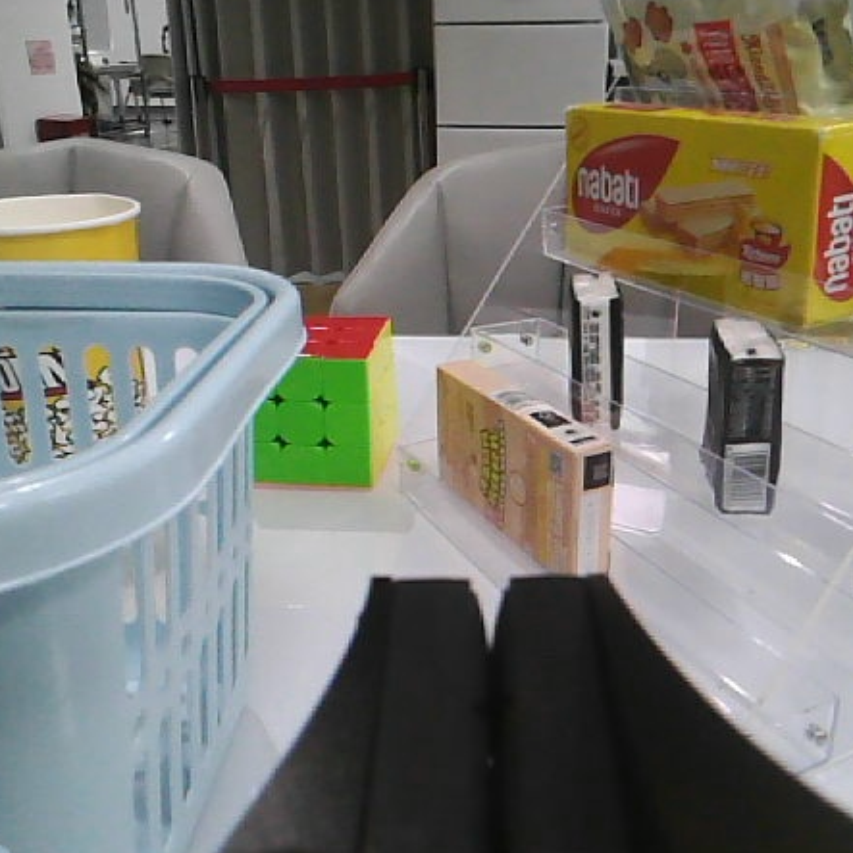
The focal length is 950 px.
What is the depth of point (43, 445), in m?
0.410
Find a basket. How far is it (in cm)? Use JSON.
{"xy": [58, 595], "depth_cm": 21.6}
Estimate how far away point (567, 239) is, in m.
0.588
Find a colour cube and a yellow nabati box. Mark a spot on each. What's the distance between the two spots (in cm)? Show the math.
Colour cube: at (328, 424), depth ≈ 60.0 cm
Yellow nabati box: at (738, 210), depth ≈ 45.6 cm
Gap in the image plane ≈ 24.4 cm
Depth gap = 60.0 − 45.6 = 14.4 cm
Total distance = √(gap in the image plane² + depth gap²) = √(24.4² + 14.4²) = 28.3 cm
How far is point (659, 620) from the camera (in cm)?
47.7
